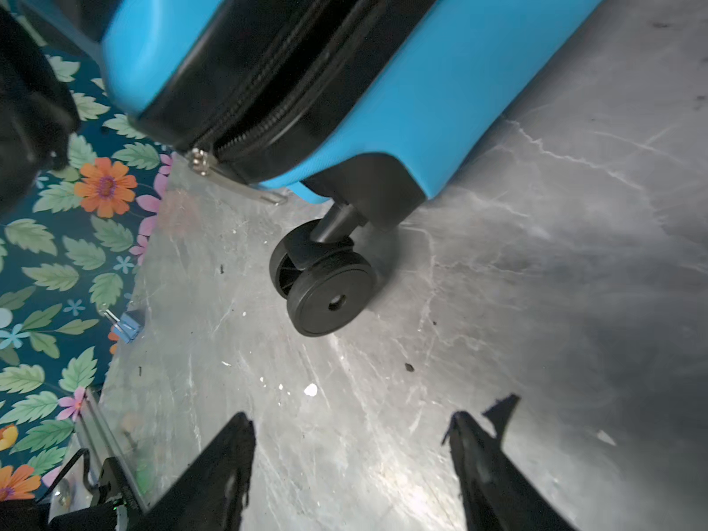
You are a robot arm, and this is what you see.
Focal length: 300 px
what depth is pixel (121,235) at The depth is 0.586 m.
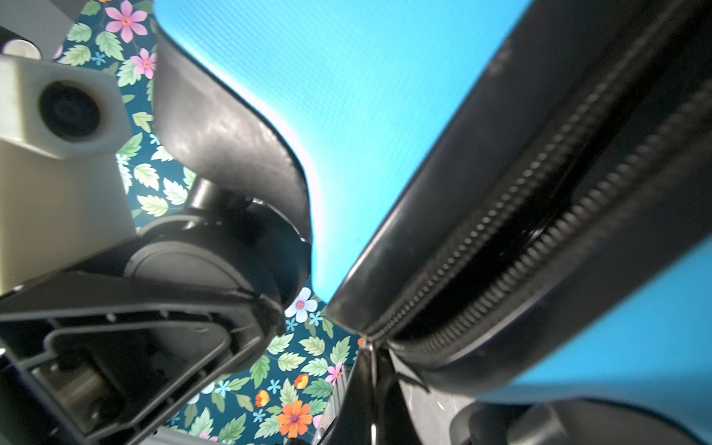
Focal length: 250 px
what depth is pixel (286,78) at The depth is 0.049 m.
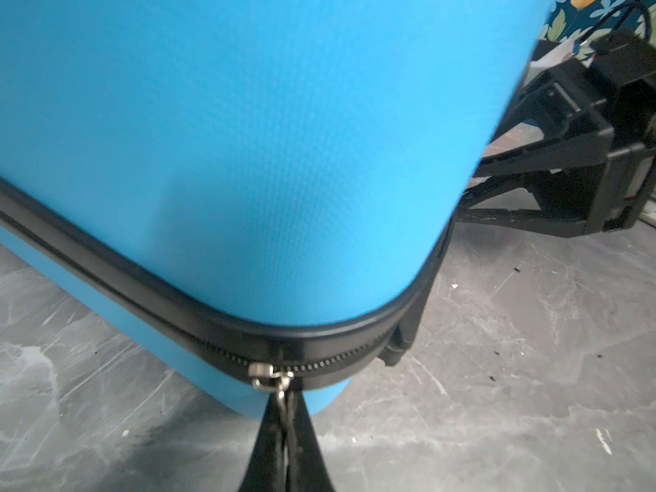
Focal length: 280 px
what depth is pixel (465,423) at The depth is 0.174 m.
